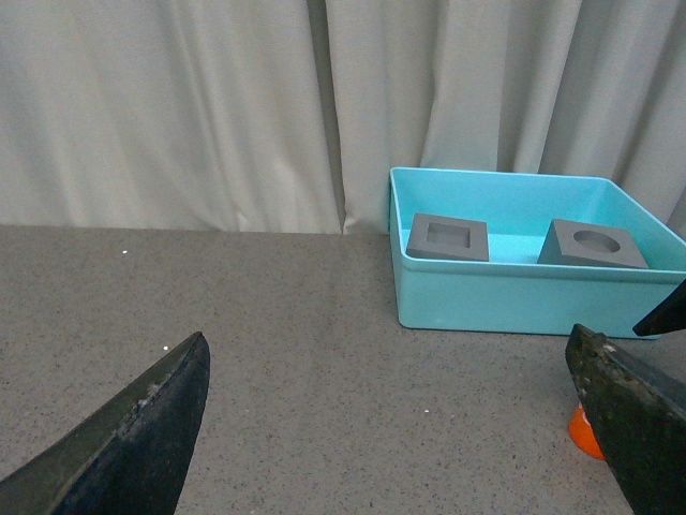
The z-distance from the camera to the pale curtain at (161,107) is 56 centimetres.
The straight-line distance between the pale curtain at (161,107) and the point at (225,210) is 17 centimetres.
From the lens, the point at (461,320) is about 48 centimetres away.
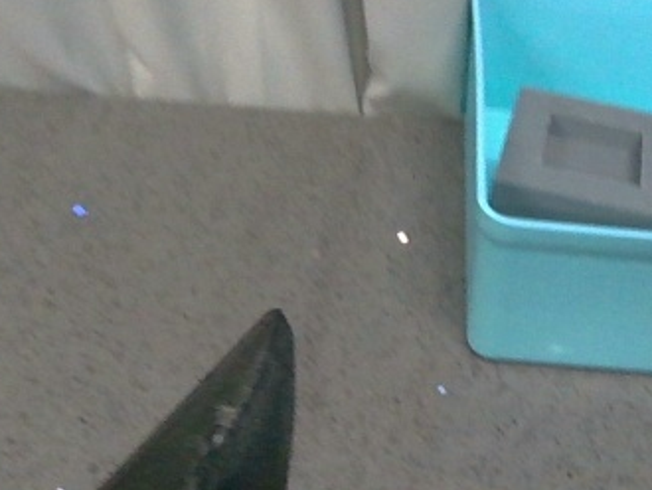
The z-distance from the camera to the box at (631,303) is 34 centimetres.
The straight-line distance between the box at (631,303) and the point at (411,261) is 13 centimetres.
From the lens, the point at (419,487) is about 34 centimetres away.
